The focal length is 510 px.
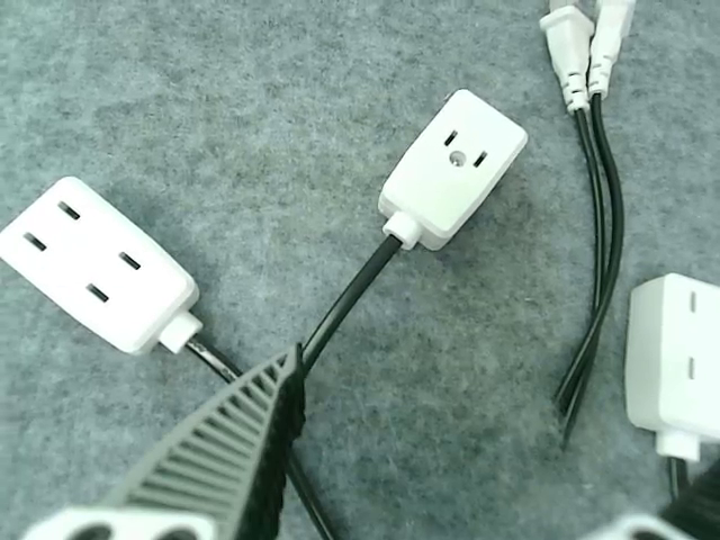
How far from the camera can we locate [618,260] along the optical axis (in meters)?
0.148

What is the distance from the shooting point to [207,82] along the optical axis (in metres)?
0.150

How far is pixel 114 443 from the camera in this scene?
0.122 metres

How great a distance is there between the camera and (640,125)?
164 mm

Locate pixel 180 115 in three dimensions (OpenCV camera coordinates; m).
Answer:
(-0.048, -0.043, 0.147)

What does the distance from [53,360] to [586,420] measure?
0.138 metres

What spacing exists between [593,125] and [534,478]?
106mm

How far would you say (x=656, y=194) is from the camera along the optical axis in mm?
159

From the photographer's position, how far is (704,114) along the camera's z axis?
0.547 ft

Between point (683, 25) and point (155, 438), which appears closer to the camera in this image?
point (155, 438)

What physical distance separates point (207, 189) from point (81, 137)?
3.7cm

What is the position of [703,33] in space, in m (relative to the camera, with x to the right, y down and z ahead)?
(0.122, -0.080, 0.174)

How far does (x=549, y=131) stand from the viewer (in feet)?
0.525

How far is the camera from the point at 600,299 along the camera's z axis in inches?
5.70

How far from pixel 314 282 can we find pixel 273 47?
74mm

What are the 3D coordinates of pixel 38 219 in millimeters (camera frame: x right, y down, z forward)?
(-71, -11, 118)

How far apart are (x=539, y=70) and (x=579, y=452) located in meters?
0.116

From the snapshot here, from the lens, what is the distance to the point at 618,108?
0.165 m

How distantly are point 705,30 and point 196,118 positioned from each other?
173 millimetres

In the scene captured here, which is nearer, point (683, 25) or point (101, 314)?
point (101, 314)

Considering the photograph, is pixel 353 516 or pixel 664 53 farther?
pixel 664 53
